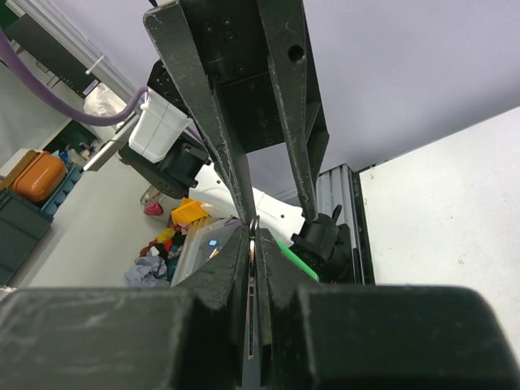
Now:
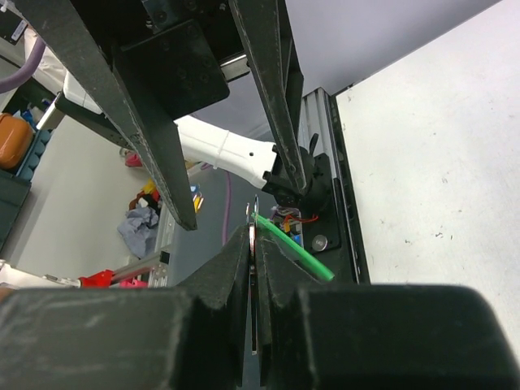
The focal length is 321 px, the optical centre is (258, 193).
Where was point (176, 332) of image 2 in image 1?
on the gripper
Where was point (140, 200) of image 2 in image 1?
[152, 248]
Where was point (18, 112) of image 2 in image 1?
[56, 152]
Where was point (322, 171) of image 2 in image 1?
[342, 240]
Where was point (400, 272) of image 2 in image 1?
hidden
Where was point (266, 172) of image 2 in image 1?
[294, 234]
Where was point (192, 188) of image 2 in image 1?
[214, 242]
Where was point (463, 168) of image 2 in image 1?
[479, 252]
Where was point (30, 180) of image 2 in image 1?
[53, 215]
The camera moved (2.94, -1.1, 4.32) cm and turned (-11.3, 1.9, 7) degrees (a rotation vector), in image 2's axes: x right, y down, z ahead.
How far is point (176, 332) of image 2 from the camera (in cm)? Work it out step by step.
In image 1: it moves with the camera, so can't triangulate
Estimated depth ~ 3.3 cm
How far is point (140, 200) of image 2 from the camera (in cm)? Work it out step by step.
In image 1: (152, 248)
Lens distortion: small
Corrected for the turn = (152, 248) rotated by (11.3, -1.9, -7) degrees = (146, 198)
Shift in x = 146 - 140 = 6 px, too small to triangulate
Estimated depth ~ 248.5 cm
